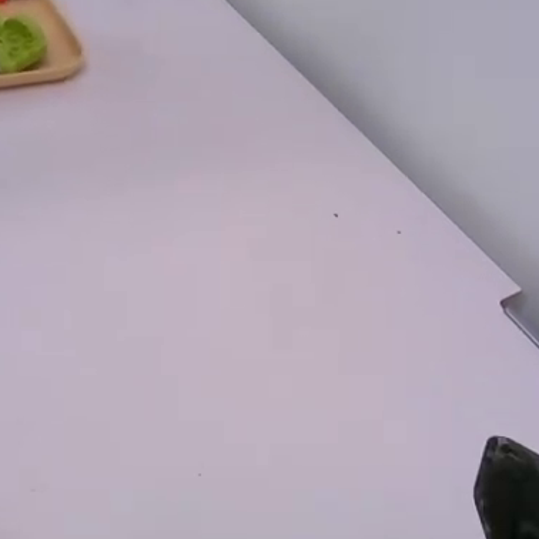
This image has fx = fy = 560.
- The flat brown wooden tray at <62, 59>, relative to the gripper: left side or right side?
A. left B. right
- A. left
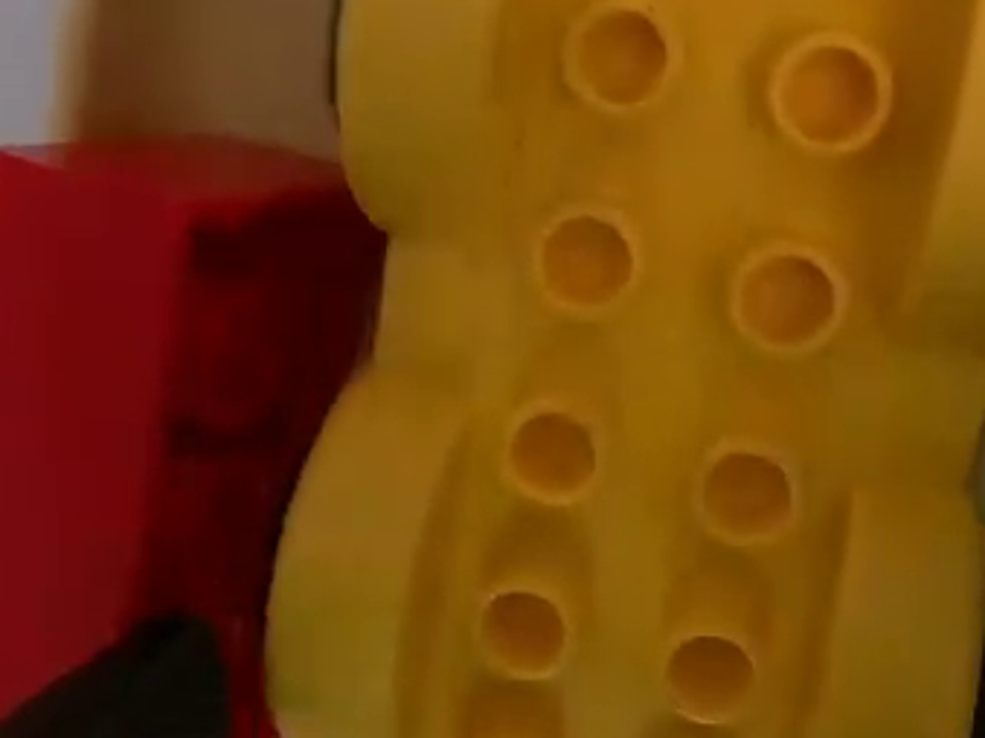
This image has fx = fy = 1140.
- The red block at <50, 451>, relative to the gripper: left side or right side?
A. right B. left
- B. left
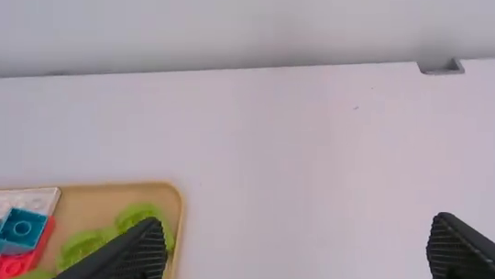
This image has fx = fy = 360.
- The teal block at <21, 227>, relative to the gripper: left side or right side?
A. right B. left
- B. left
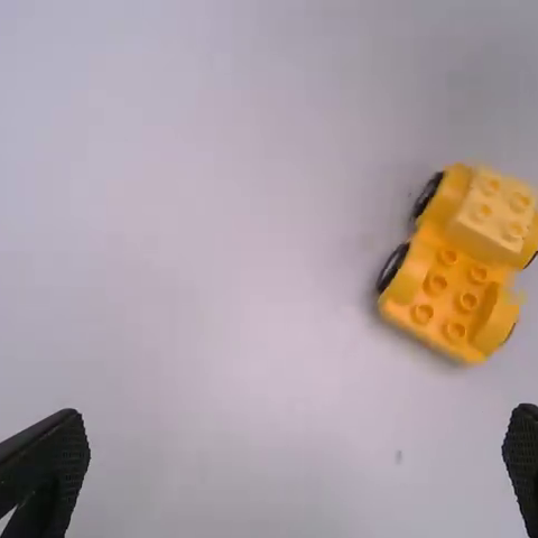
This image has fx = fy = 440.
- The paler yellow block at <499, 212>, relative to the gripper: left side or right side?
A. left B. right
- B. right
